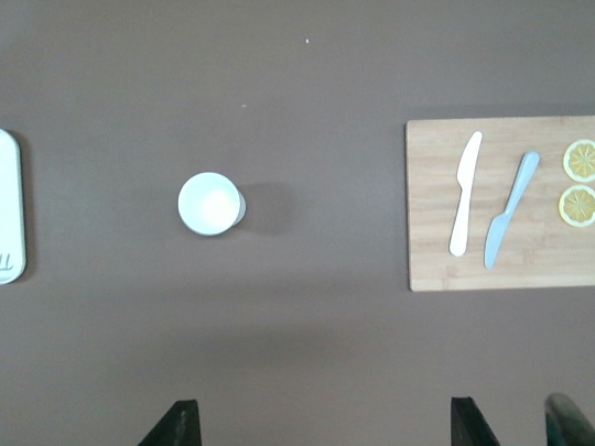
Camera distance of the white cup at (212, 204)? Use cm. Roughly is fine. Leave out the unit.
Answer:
53
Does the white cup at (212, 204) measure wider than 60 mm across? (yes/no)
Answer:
yes
